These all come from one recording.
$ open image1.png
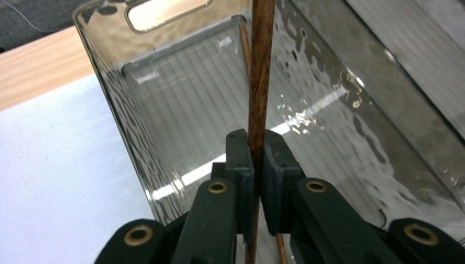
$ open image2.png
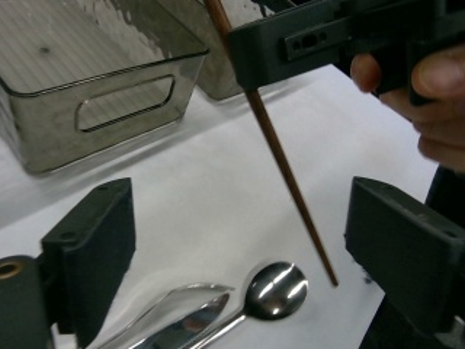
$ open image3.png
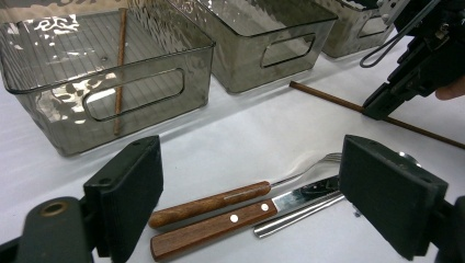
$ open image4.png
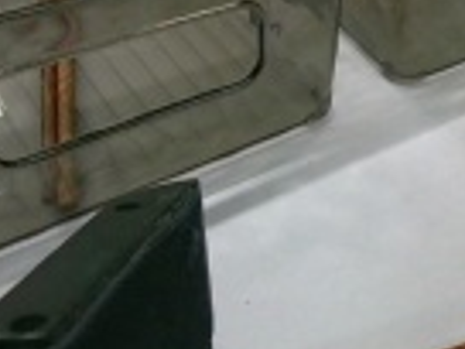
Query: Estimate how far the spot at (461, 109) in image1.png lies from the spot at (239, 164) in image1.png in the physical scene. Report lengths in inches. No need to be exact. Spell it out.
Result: Eleven inches
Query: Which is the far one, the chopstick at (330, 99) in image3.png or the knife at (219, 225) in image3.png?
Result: The chopstick
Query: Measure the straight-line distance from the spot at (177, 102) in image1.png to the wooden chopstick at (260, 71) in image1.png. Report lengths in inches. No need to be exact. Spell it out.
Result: Seven inches
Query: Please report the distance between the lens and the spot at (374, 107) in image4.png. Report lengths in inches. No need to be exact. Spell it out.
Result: Eleven inches
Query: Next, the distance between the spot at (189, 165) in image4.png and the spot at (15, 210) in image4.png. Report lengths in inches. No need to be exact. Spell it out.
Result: Two inches
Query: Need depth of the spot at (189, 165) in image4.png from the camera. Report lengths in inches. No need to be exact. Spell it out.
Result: Ten inches
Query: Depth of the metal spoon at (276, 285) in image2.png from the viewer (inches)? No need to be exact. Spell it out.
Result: Nine inches
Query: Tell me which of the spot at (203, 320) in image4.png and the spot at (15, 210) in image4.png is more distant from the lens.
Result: The spot at (15, 210) in image4.png
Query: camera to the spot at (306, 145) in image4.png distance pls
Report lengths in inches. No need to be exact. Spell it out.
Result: Eleven inches
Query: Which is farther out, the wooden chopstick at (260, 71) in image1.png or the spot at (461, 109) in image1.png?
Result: The spot at (461, 109) in image1.png
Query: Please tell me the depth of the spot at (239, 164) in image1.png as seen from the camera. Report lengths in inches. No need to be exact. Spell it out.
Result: Three inches
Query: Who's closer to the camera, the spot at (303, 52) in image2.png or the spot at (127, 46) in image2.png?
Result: The spot at (303, 52) in image2.png
